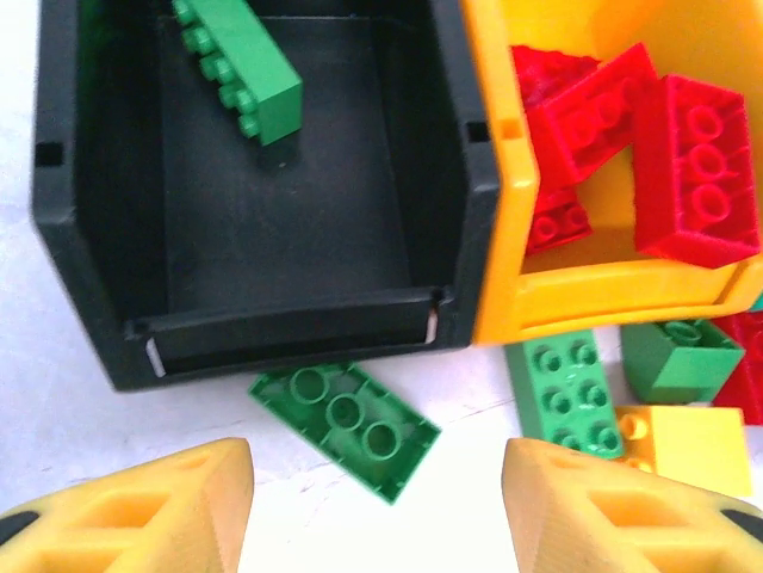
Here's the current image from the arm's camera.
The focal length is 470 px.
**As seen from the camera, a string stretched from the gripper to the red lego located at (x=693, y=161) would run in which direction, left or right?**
Right

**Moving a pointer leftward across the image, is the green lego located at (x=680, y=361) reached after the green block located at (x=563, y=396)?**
No

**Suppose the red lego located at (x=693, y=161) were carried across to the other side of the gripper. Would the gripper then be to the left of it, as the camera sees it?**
No

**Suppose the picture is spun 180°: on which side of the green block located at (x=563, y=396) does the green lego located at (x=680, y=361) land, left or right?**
Left

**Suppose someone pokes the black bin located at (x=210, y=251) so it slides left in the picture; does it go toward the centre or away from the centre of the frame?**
Away from the centre

